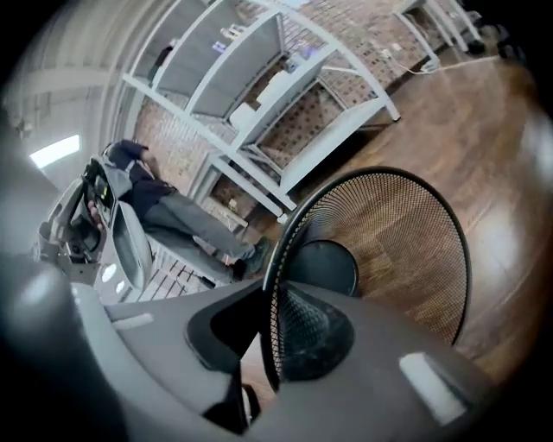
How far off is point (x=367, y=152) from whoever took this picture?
approximately 61.0 centimetres

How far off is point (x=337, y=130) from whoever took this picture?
approximately 68.0 centimetres

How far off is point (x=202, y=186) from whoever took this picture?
approximately 100.0 centimetres

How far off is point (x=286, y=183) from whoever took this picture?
approximately 85.1 centimetres

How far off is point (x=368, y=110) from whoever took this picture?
approximately 51.0 centimetres

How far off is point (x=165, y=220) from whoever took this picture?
approximately 60.9 centimetres

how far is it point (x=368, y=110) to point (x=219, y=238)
approximately 112.3 centimetres

